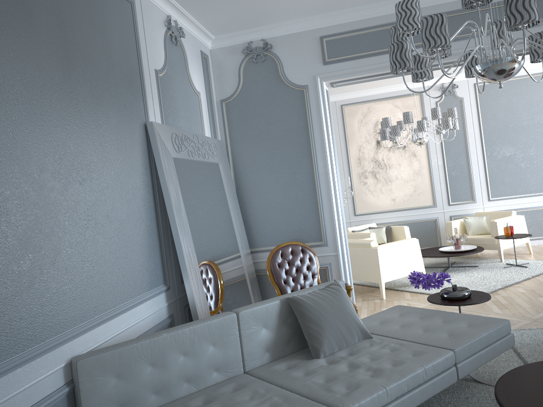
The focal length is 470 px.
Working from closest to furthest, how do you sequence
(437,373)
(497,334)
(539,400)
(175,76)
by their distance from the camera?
(539,400), (437,373), (497,334), (175,76)

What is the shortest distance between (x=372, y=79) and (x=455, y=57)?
72 centimetres

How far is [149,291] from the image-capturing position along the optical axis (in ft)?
8.92

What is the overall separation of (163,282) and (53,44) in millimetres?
1467

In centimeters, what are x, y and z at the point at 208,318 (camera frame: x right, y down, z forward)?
(-31, 61, 235)

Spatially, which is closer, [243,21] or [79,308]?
[79,308]

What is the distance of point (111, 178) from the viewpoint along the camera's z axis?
2.46m

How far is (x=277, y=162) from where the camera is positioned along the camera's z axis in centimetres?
426

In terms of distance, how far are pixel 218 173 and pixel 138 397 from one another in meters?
2.17

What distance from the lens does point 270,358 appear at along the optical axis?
2.51 m

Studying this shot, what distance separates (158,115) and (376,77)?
2.11 meters

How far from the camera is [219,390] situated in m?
2.19

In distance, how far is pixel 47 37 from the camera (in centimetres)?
209

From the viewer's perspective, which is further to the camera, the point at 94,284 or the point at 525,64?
the point at 525,64

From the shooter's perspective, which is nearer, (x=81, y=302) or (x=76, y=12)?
(x=81, y=302)

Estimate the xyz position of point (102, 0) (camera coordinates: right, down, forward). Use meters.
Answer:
(-0.93, -1.07, 2.58)

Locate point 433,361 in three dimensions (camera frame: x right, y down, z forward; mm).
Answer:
(772, 793, 2240)

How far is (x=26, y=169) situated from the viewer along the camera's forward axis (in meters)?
1.86

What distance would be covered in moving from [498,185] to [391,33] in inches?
219

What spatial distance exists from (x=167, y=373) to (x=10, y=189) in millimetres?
1052

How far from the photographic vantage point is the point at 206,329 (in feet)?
7.52

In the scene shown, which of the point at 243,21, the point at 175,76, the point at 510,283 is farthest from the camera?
the point at 510,283

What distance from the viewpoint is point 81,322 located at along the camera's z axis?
2082mm
